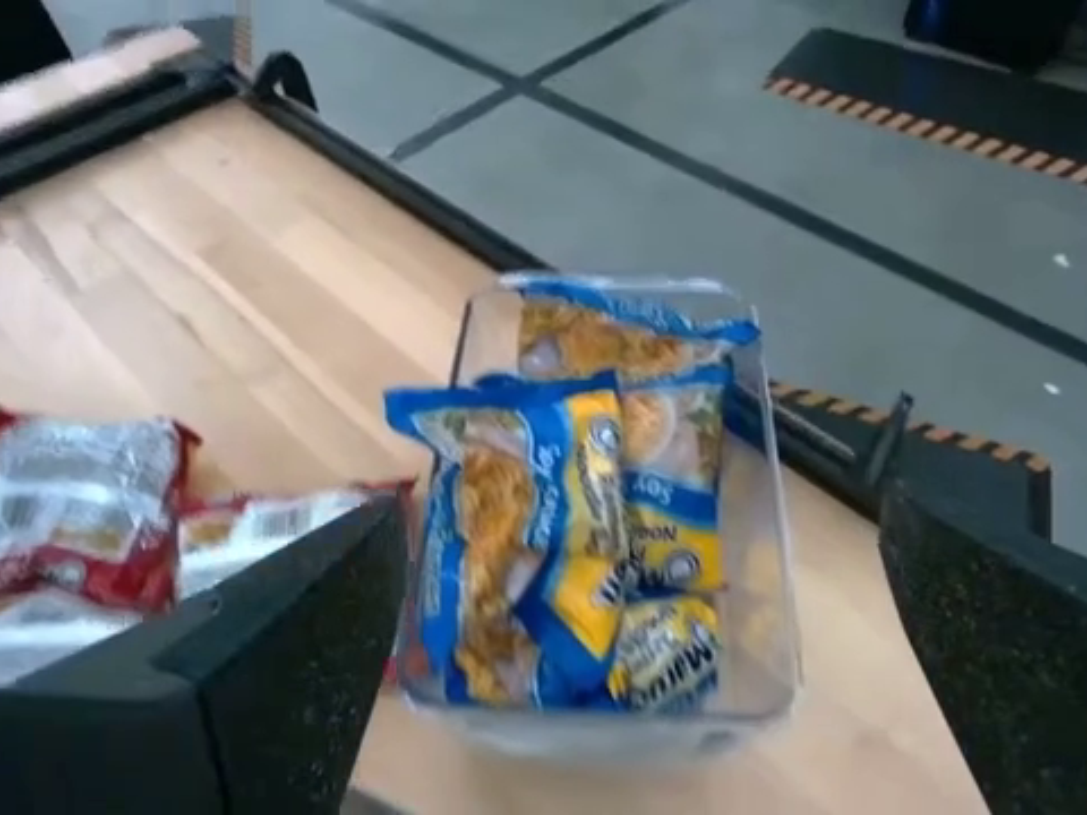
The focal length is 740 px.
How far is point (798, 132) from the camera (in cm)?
221.2
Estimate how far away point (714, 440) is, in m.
0.35
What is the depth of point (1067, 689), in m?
0.07
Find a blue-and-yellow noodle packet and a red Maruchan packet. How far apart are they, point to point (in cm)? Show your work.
Blue-and-yellow noodle packet: at (524, 505), depth ≈ 30.2 cm
Red Maruchan packet: at (57, 519), depth ≈ 38.7 cm
Difference in the image plane ≈ 25.5 cm
Depth difference = 38.7 - 30.2 = 8.5 cm
Total distance = √(difference in the image plane² + depth difference²) = √(25.5² + 8.5²) = 26.9 cm
